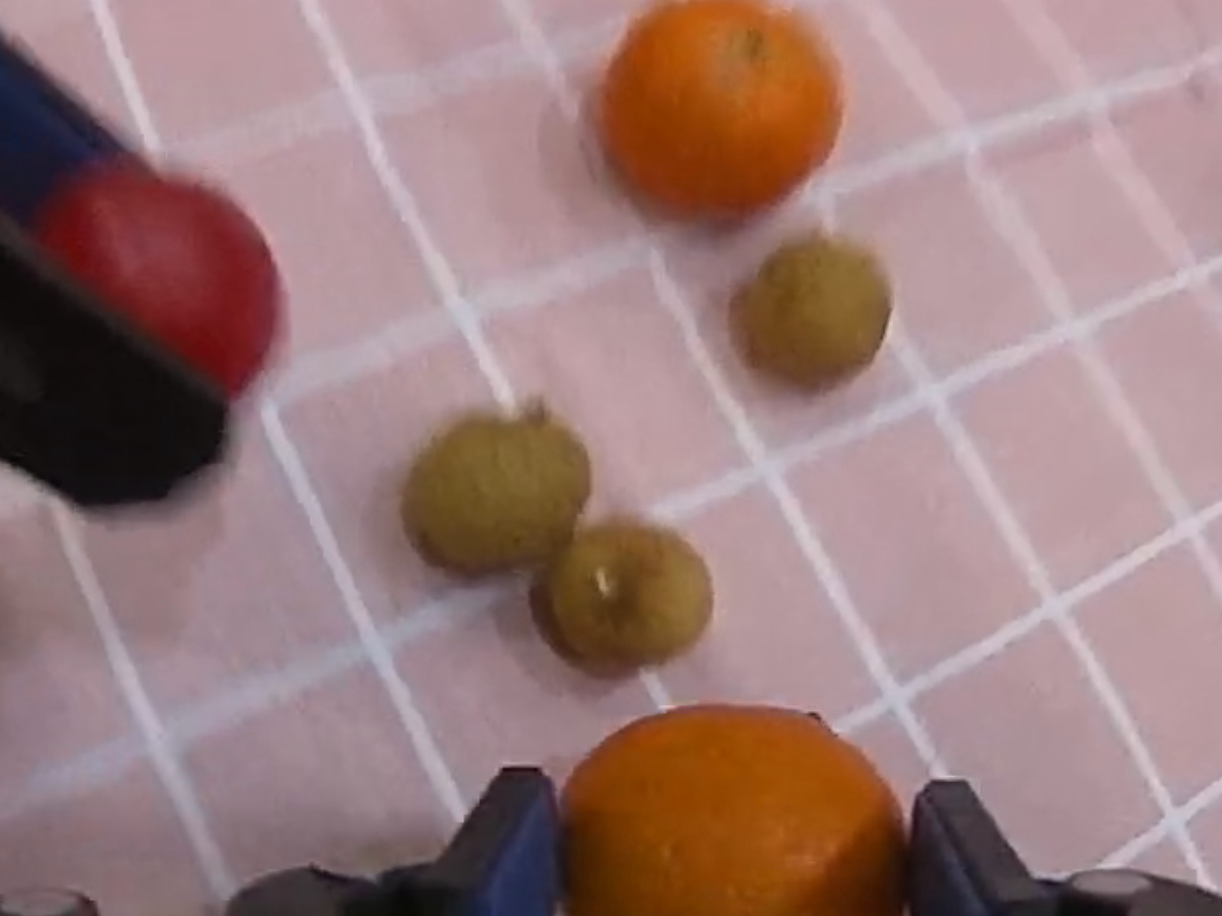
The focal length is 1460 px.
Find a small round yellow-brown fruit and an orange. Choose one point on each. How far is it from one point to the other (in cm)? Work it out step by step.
Small round yellow-brown fruit: pixel (494, 486), depth ≈ 21.8 cm
Orange: pixel (733, 846), depth ≈ 14.1 cm
Difference in the image plane ≈ 5.1 cm
Depth difference = 21.8 - 14.1 = 7.7 cm
Straight-line distance = √(difference in the image plane² + depth difference²) = √(5.1² + 7.7²) = 9.2 cm
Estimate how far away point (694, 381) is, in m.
0.261
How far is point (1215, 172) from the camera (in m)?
0.325
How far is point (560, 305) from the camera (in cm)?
25.8
